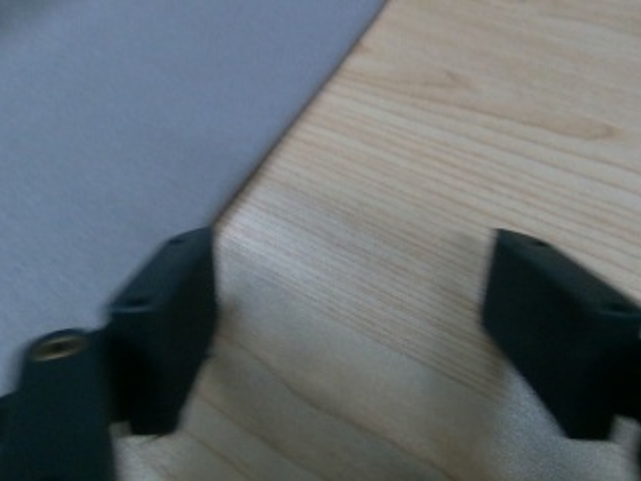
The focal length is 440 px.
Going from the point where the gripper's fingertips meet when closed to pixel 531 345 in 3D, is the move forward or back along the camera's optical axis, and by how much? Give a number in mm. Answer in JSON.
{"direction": "back", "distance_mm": 36}

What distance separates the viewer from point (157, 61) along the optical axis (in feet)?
0.493

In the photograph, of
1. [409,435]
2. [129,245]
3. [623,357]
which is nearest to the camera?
[623,357]

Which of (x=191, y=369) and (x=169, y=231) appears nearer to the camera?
(x=191, y=369)

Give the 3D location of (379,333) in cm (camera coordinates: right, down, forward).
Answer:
(1.4, 2.2, 10.4)

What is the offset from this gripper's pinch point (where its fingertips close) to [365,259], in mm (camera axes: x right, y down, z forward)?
(6, -1, 1)

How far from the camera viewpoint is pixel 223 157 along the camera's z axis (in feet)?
0.426

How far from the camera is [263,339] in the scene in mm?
103

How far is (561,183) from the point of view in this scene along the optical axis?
0.127 m

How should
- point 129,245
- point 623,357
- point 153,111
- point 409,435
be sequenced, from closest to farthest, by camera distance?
1. point 623,357
2. point 409,435
3. point 129,245
4. point 153,111

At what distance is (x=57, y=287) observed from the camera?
0.354 ft

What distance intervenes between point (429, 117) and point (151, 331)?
0.110 m

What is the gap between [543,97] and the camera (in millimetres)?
144

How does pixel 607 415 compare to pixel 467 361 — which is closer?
pixel 607 415

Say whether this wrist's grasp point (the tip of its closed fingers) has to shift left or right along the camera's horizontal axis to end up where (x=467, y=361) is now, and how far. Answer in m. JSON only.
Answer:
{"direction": "right", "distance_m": 0.028}

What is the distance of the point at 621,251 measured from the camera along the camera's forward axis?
116 millimetres

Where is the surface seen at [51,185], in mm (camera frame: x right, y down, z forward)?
(-78, -16, 124)

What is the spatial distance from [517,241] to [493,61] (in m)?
0.096

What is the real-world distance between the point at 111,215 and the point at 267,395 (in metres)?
0.066

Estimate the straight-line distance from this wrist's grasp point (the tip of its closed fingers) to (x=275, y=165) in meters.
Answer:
0.038

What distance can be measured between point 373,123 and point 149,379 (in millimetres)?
102

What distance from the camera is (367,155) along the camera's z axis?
0.430 ft

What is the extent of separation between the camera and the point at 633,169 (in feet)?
0.425

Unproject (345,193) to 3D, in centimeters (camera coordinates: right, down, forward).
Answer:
(0.7, -1.3, 12.4)

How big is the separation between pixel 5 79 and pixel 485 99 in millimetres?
163

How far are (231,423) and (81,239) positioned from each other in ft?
0.210

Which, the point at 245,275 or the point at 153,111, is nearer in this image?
the point at 245,275
